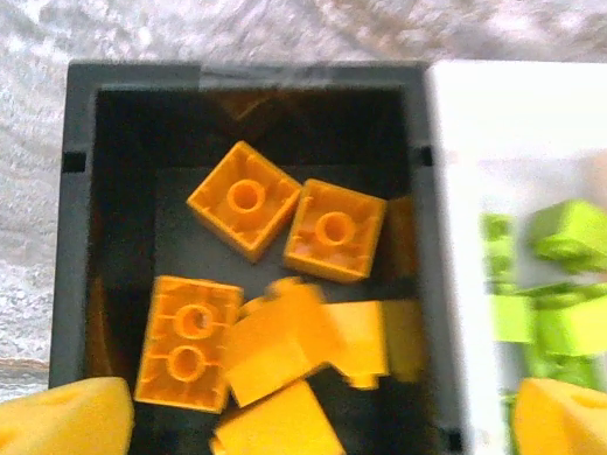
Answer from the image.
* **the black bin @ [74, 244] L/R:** Left.
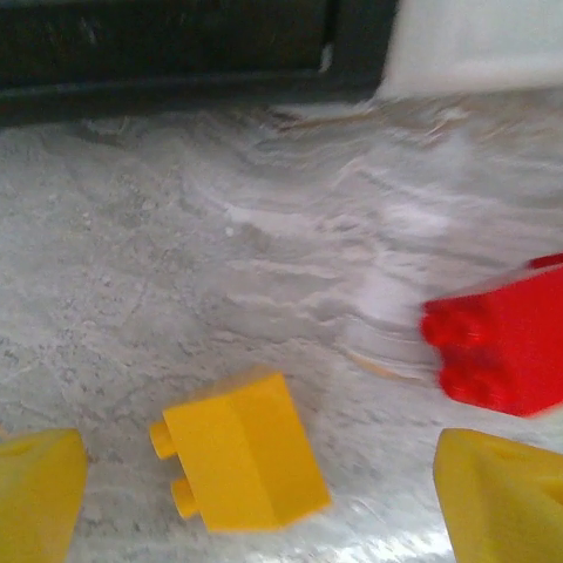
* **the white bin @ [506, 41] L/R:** Right.
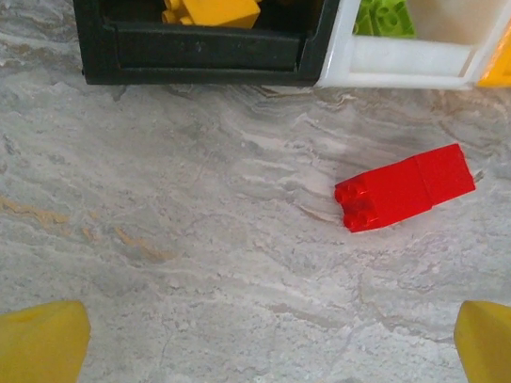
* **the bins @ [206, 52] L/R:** Left.
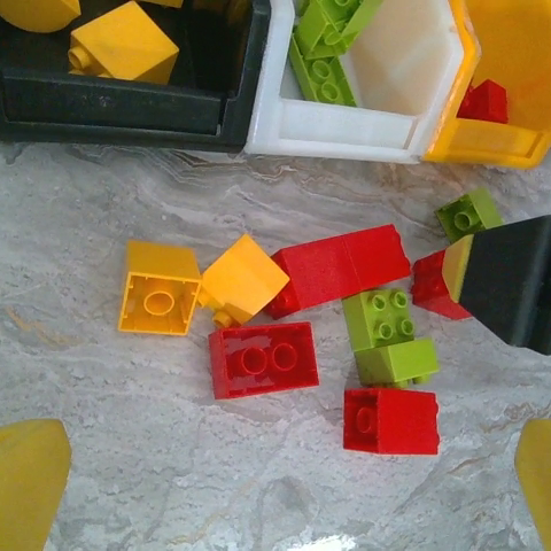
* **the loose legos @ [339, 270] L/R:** Right.
